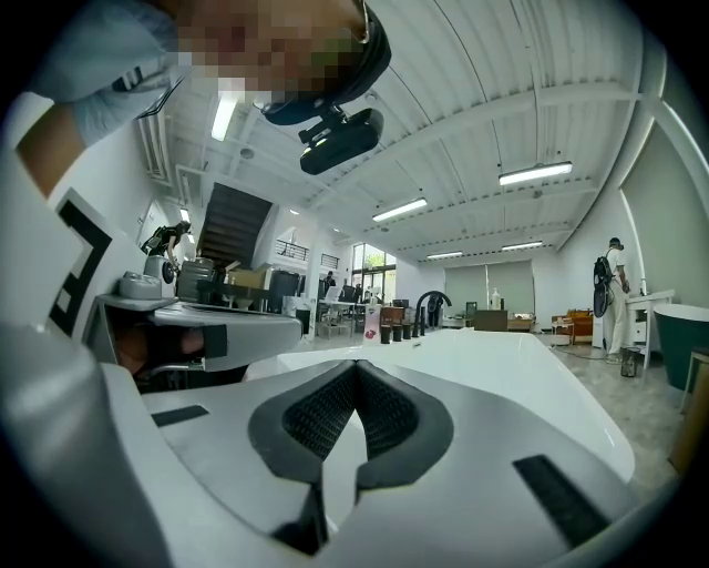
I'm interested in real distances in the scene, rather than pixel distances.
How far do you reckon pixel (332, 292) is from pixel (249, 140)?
Around 3.52m, point to point.

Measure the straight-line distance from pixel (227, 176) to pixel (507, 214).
Close to 5.56m.

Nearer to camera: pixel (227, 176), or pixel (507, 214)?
Should be pixel (227, 176).

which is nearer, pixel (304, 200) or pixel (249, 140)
Pixel (249, 140), I think.

